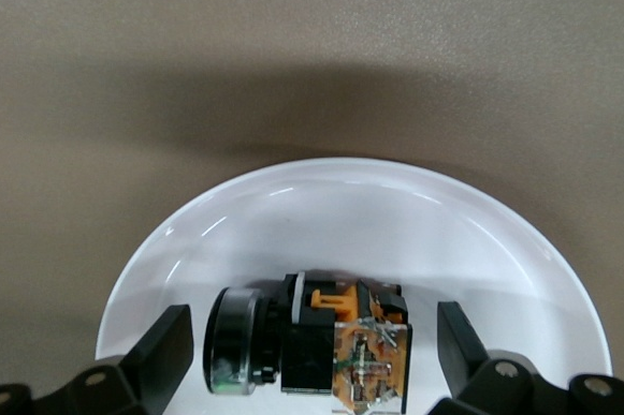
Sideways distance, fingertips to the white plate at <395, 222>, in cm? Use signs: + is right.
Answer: 3.0
